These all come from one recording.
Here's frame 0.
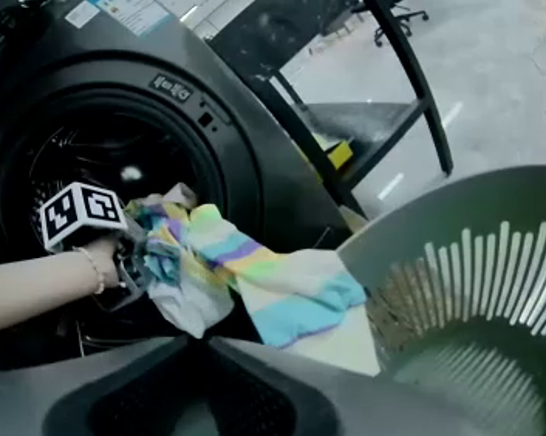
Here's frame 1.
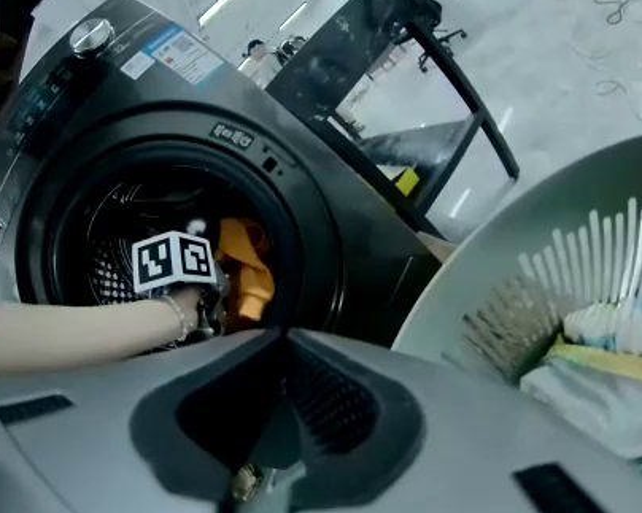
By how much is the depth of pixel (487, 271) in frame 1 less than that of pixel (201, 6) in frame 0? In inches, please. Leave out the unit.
135.7
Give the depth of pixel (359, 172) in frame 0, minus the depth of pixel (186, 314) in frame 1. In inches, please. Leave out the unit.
16.5
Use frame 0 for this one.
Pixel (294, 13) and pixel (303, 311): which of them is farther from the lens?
pixel (294, 13)
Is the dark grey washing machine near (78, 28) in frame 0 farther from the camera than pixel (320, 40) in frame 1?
no
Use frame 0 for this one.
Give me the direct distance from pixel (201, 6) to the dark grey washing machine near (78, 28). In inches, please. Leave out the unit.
213.6
